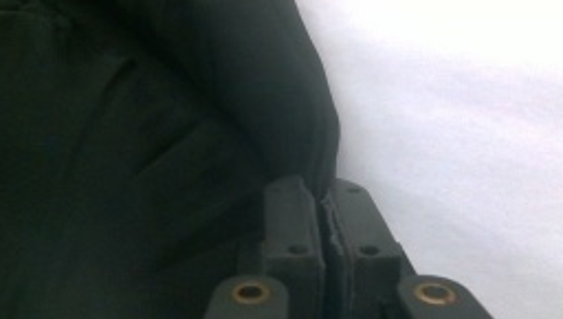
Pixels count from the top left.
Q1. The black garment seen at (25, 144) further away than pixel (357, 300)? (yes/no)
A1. yes

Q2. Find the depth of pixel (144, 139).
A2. 16.3 centimetres

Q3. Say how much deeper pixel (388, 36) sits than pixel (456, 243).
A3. 3.6 centimetres

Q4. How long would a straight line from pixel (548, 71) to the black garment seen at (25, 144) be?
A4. 17.0 centimetres

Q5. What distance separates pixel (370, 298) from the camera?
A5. 7.6 centimetres

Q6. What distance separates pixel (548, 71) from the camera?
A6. 14.1 centimetres

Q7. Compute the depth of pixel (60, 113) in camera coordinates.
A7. 16.8 centimetres

